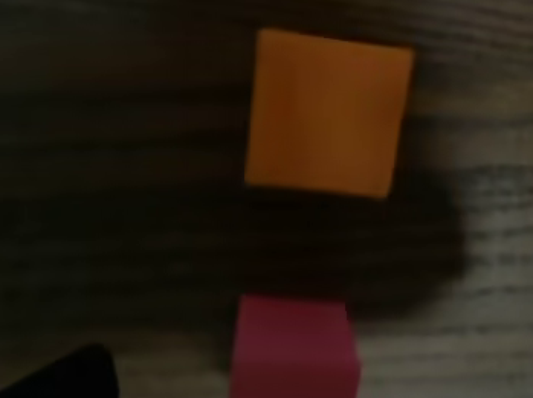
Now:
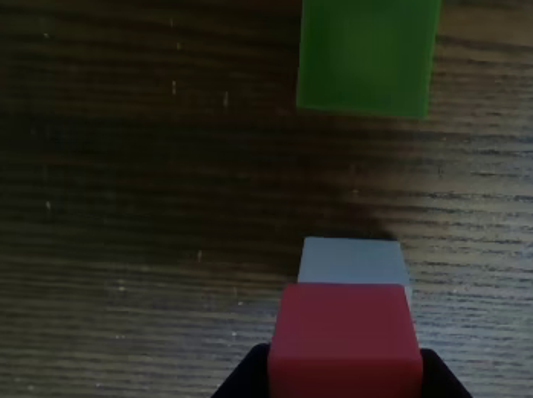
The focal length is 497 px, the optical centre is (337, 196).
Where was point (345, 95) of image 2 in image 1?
moved
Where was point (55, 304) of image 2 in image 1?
out of view
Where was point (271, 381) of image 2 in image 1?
on the gripper
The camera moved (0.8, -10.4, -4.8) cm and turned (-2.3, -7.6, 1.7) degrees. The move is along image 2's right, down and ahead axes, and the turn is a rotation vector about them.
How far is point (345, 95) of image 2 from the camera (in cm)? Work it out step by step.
Same point in image 1: it moved, so can't triangulate
Depth by eye ≈ 9.7 cm
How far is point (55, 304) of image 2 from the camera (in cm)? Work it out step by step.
Same point in image 1: out of view, so can't triangulate
Depth by eye ≈ 13.9 cm
